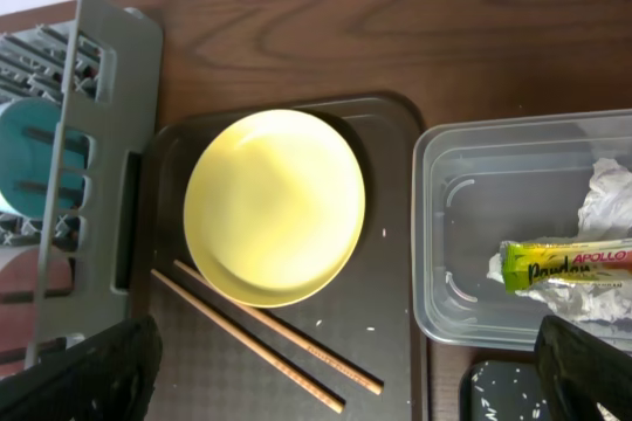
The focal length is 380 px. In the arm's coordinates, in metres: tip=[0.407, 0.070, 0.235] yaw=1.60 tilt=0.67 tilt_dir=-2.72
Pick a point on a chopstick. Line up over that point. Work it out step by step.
Chopstick: at (318, 392)
Where the gripper would land: (424, 301)
Gap right in the picture ≈ -0.094 m
Gap up in the picture ≈ -0.081 m
Picture right, in the arm's axes = (cos(yaw), sin(yaw)) = (cos(1.60), sin(1.60)) = (-0.029, 1.000)
Picture up, in the arm's axes = (-sin(yaw), cos(yaw)) = (-1.000, -0.029)
Move = gap right × picture right + gap up × picture up = -0.094 × (-0.029, 1.000) + (-0.081) × (-1.000, -0.029) = (0.084, -0.092) m
Goal = tip + move = (0.407, 0.070) + (0.084, -0.092) = (0.491, -0.022) m
Distance to move = √(0.084² + (-0.092)²) = 0.125 m
Lined up to begin with (within 0.02 m)? 0.125 ≥ 0.02, so no
